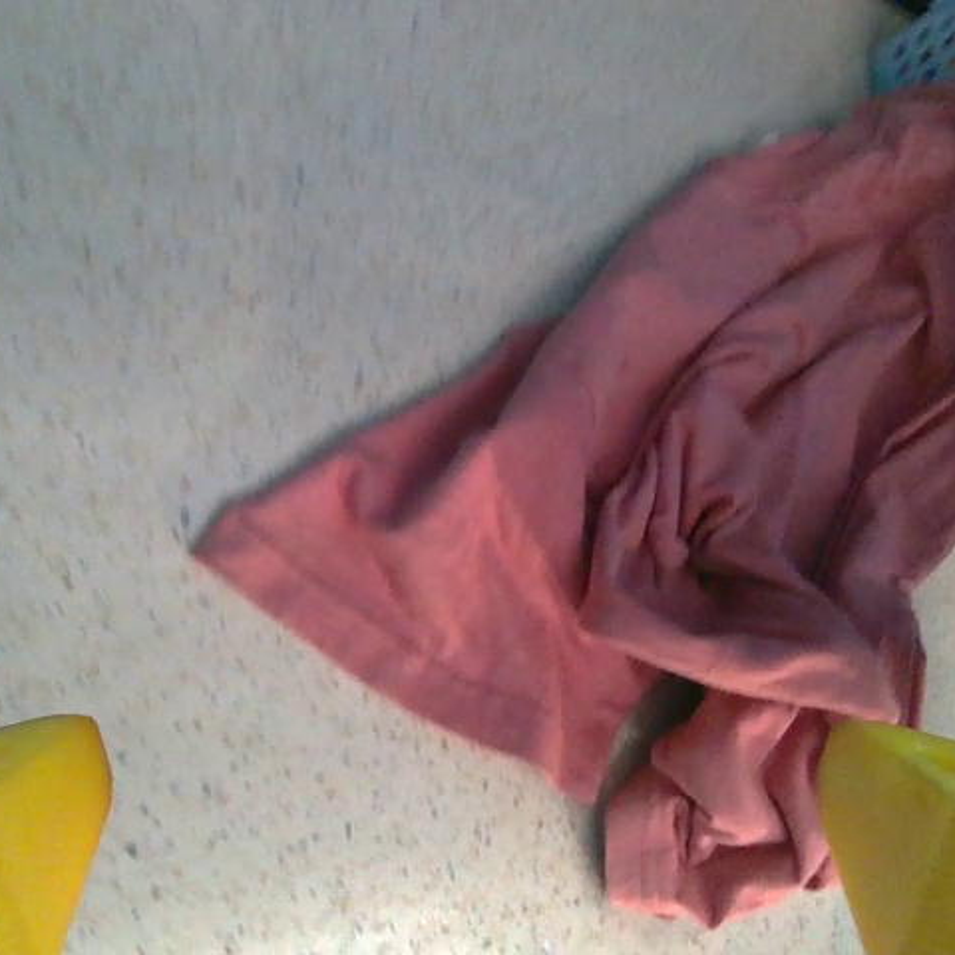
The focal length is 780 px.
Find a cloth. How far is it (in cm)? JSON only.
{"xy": [703, 478], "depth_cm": 34.5}
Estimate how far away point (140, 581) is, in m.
0.250
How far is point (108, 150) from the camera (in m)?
0.264
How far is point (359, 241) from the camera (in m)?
0.310
